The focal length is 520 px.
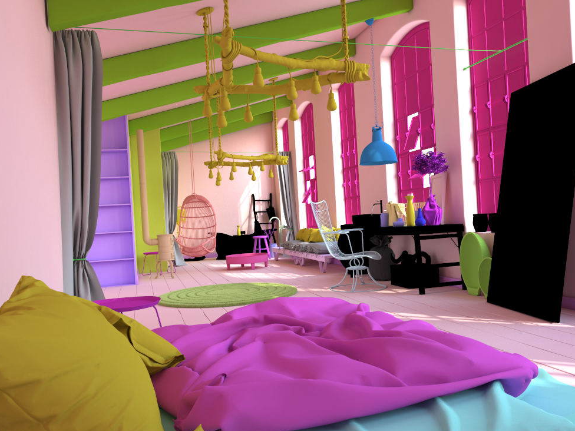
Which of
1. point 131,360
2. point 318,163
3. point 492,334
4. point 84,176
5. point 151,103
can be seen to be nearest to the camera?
point 131,360

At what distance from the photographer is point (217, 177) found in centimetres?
1016

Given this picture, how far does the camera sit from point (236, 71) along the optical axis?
8732 mm

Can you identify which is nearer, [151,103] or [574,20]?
[574,20]

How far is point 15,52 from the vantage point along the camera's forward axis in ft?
9.96

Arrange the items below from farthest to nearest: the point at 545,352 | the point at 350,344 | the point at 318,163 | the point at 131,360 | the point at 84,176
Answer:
the point at 318,163, the point at 84,176, the point at 545,352, the point at 350,344, the point at 131,360

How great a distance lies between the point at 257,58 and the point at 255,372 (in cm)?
317

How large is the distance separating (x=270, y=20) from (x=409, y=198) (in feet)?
9.56

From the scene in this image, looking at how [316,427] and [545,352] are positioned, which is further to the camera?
[545,352]

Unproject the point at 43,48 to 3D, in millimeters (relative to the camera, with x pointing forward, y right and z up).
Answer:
(4039, -1872, 1283)

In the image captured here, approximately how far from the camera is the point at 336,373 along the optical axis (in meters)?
2.04

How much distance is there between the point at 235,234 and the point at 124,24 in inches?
390

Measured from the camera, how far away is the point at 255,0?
232 inches

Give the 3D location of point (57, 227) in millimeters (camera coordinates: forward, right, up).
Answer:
(4158, -1828, -96)

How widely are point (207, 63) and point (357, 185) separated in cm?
503

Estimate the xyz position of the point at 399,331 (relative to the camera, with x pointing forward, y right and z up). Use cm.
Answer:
(238, 51, -53)

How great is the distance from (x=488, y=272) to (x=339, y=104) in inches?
231

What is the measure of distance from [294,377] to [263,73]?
744cm

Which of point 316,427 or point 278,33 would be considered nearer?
point 316,427

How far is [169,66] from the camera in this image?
646 centimetres

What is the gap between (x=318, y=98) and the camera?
11332mm

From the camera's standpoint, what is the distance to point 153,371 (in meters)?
2.40

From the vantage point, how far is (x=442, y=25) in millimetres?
6712
